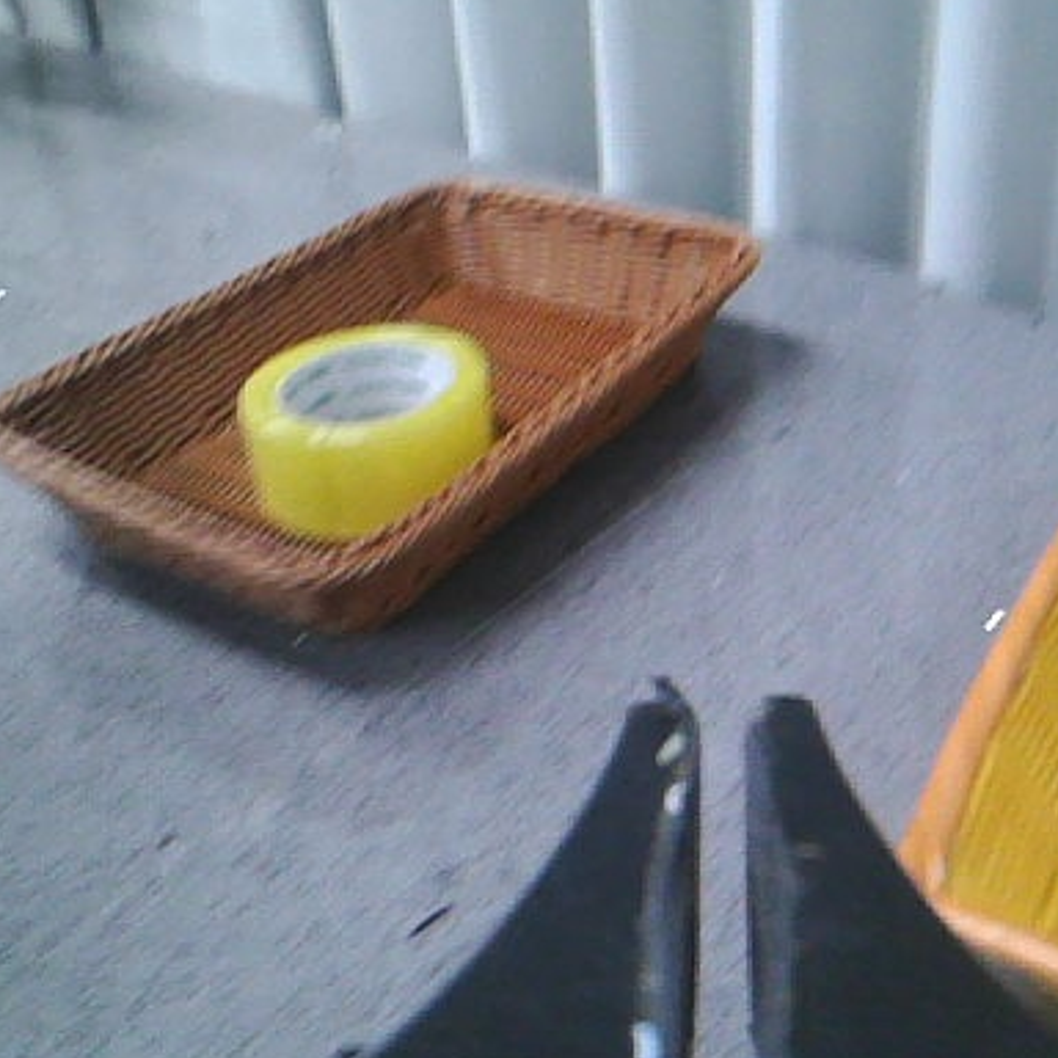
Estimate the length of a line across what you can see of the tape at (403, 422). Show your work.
Actual size: about 10.9 cm
Opposite edges: (248, 459), (488, 399)
Size in the image = sqrt((488 - 248)^2 + (459 - 399)^2) = 247 px
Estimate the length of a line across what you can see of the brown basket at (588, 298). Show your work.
Actual size: about 35.2 cm
Opposite edges: (109, 548), (746, 232)
Size in the image = sqrt((746 - 109)^2 + (548 - 232)^2) = 711 px
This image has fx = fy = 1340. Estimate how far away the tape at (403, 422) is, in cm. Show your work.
Depth = focal length * actual size / size in the image = 1340 * 10.9 / 247 = 59.1 cm
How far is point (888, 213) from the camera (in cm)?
87.5
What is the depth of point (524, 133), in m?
1.027
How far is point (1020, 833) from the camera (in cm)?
41.5
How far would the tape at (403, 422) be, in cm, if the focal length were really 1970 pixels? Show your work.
Depth = focal length * actual size / size in the image = 1970 * 10.9 / 247 = 86.9 cm
